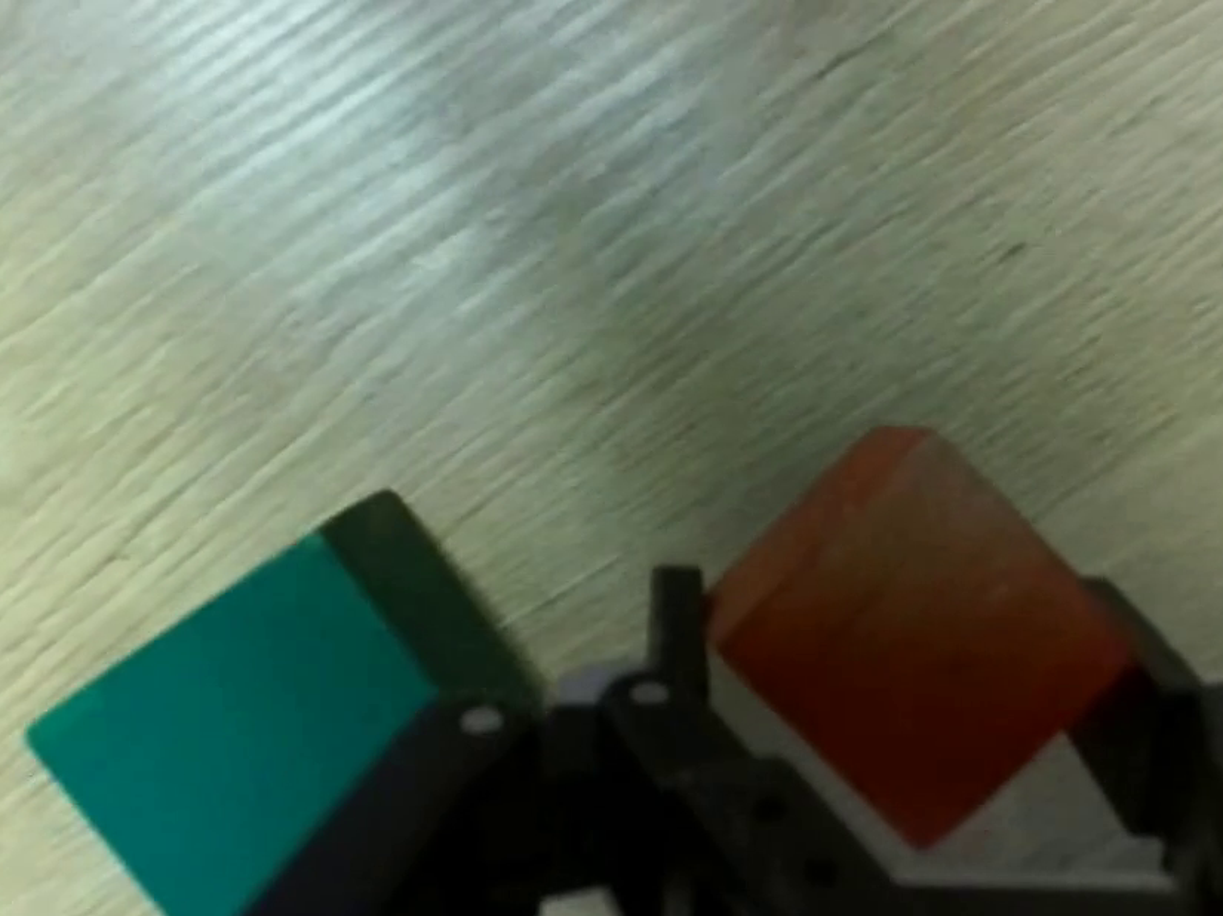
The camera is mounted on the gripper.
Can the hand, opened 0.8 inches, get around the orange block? No.
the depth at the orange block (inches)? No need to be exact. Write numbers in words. Six inches.
